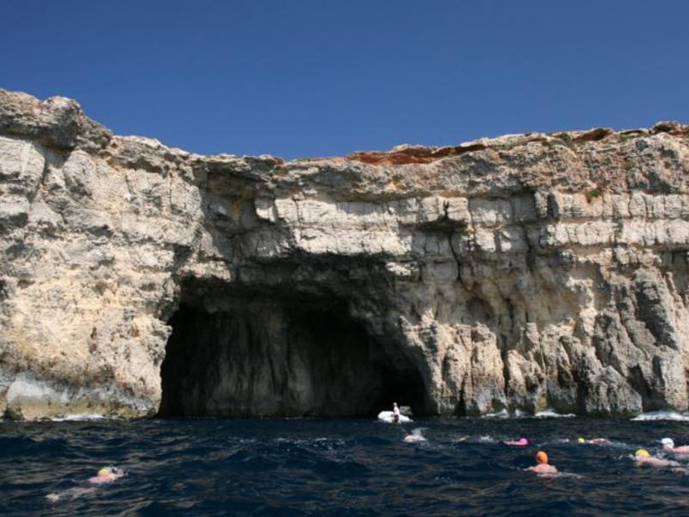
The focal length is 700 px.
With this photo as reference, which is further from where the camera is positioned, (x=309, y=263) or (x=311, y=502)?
(x=309, y=263)

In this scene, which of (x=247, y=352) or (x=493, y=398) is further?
(x=247, y=352)

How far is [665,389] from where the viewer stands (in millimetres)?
25865

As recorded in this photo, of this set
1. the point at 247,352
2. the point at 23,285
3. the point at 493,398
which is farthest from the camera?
the point at 247,352

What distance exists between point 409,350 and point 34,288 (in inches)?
590

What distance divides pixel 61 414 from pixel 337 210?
43.8 ft

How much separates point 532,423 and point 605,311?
6.75 m

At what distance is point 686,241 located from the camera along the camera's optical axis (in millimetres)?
28292

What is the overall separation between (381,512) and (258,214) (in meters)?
20.0

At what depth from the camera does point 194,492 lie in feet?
39.5

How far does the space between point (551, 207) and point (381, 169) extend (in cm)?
722

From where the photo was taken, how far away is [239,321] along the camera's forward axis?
113 ft

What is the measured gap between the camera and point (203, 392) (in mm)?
34873

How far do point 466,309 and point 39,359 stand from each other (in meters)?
17.1

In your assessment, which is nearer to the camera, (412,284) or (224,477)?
(224,477)

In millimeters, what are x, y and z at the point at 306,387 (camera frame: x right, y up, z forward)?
(-1893, -6371, 34735)

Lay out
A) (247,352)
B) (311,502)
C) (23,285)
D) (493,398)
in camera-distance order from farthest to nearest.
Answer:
(247,352) > (493,398) > (23,285) > (311,502)

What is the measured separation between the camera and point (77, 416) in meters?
23.6

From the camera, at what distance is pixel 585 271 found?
28.9 meters

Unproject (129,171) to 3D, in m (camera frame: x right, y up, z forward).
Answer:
(-8.29, 3.34, 27.23)

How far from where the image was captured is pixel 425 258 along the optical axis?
3021 cm

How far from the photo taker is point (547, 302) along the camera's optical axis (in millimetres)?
29358

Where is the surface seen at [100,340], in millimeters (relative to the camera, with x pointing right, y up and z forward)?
(-8471, -2854, 24511)
